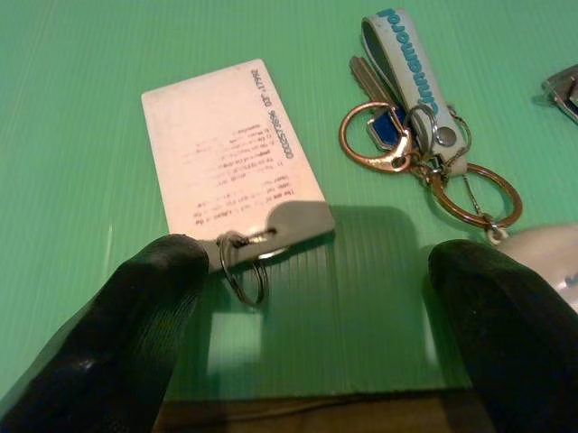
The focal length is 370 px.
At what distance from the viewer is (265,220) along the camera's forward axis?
0.105 metres

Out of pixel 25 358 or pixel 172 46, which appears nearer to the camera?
pixel 25 358

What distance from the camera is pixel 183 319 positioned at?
8.7 cm

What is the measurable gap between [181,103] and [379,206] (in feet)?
0.243

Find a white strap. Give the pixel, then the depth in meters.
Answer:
(415,68), 0.115 meters

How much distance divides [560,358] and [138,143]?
134 mm

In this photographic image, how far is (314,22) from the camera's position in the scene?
0.144 meters

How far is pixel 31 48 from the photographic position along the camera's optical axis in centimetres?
15.2

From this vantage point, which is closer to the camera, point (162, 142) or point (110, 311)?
point (110, 311)

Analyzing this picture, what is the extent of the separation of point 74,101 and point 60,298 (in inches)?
3.04

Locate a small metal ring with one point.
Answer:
(242, 271)

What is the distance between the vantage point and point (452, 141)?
108 mm

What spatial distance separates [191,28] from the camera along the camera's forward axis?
151 millimetres

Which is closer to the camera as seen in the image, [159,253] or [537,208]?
[159,253]

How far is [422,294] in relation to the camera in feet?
0.349

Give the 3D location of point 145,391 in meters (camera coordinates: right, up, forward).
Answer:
(-0.028, -0.034, 0.071)

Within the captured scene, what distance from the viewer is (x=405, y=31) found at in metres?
0.120

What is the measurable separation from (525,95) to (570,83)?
0.040 ft

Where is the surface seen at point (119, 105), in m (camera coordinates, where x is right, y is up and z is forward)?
(-0.065, 0.043, 0.141)
